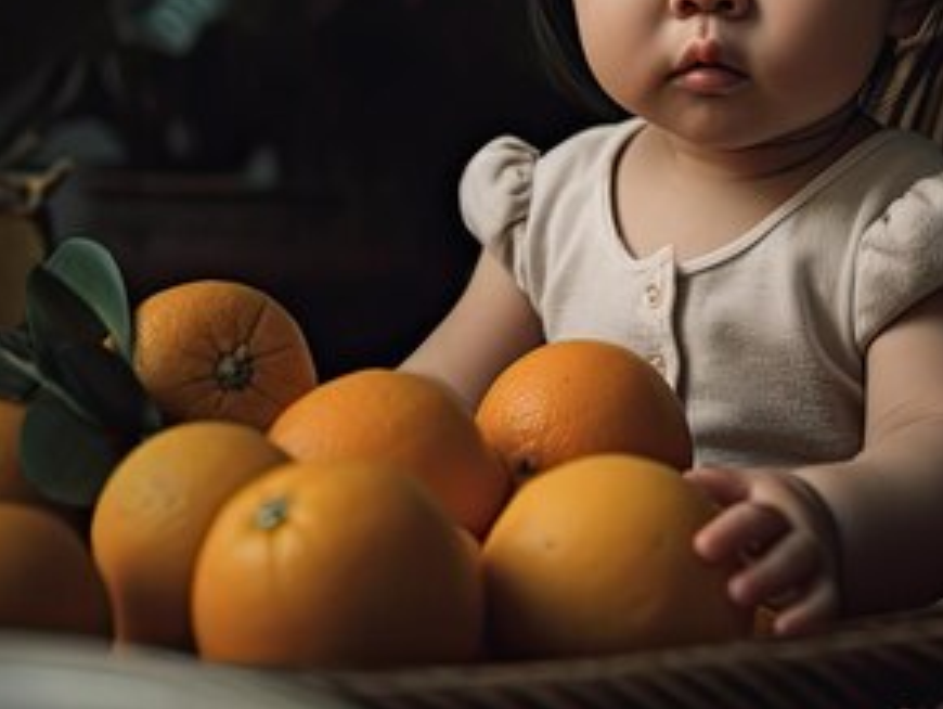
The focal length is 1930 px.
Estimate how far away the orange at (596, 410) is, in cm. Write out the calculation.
Endpoints: (474, 418), (682, 405)
Real span ~ 7.4 cm
Apparent span = sqrt((682 - 474)**2 + (418 - 405)**2) = 208 px
Depth = focal length * real span / apparent span = 1930 * 7.4 / 208 = 68.7 cm
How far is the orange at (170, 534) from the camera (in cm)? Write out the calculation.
Endpoints: (232, 424), (119, 641)
Real span ~ 7.4 cm
Apparent span = sqrt((232 - 119)**2 + (641 - 424)**2) = 245 px
Depth = focal length * real span / apparent span = 1930 * 7.4 / 245 = 58.3 cm
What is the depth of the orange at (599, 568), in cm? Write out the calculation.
Endpoints: (486, 615), (750, 615)
Real span ~ 7.7 cm
Apparent span = 750 - 486 = 264 px
Depth = focal length * real span / apparent span = 1930 * 7.7 / 264 = 56.3 cm
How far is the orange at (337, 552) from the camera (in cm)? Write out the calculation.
Endpoints: (195, 563), (480, 565)
Real span ~ 7.8 cm
Apparent span = sqrt((480 - 195)**2 + (565 - 563)**2) = 285 px
Depth = focal length * real span / apparent span = 1930 * 7.8 / 285 = 52.8 cm
